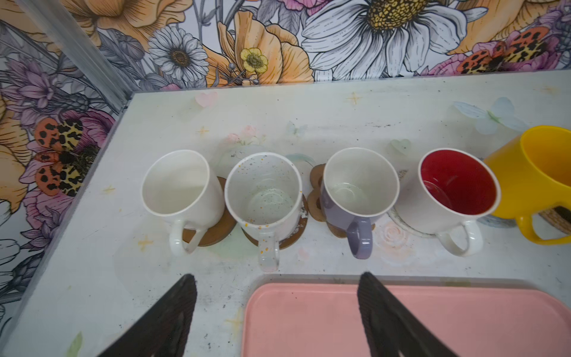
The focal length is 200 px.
<question>Does the dark brown coaster near (x=221, y=229) lie closer than 0.4 m to the tips of the claw?</question>
<answer>Yes</answer>
<question>Along the approach axis only, how far from the fingertips to the white cup near (x=169, y=197)? (in m)</question>
<answer>Approx. 0.169 m.</answer>
<question>Determine the left-right offset of the white cup near (x=169, y=197) from the fingertips. (in m)</question>
<answer>Just about 0.144 m to the left.</answer>
